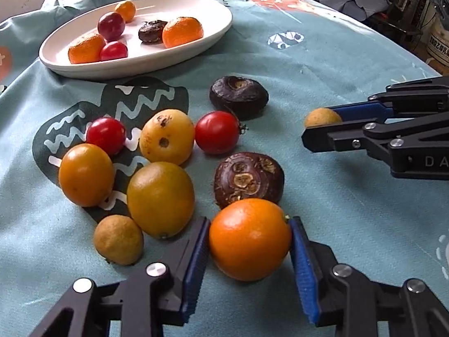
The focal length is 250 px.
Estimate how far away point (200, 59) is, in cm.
24.3
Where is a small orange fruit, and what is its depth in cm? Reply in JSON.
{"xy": [251, 231], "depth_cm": 10.1}
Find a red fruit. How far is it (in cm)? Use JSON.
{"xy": [105, 133], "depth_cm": 15.4}
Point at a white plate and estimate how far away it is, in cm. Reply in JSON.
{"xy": [215, 17], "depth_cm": 31.1}
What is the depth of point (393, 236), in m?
0.147
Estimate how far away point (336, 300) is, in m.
0.065
